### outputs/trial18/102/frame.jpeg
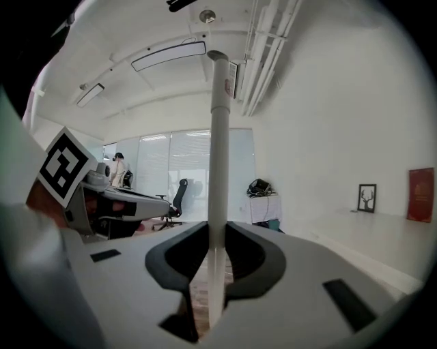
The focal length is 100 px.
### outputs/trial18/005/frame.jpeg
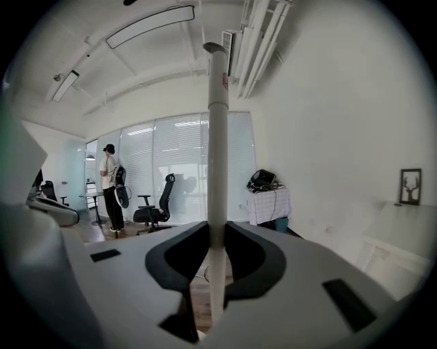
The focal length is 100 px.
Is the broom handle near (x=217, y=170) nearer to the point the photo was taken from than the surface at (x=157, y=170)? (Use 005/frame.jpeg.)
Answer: Yes.
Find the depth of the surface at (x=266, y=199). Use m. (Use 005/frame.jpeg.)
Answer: Roughly 1.39 meters from the viewpoint.
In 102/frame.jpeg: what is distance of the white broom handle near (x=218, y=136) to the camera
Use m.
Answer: Approximately 0.10 meters.
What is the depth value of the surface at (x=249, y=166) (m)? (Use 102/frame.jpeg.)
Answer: 2.43 meters.
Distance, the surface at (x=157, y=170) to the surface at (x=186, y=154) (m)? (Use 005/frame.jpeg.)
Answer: Looks like 0.72 meters.
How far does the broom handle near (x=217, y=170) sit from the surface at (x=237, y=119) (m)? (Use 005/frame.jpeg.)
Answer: About 2.31 meters.
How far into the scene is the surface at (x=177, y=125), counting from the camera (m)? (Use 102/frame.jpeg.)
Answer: Estimated at 2.57 meters.
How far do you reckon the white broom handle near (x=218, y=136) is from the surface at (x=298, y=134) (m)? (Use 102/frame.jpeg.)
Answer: approx 1.61 meters
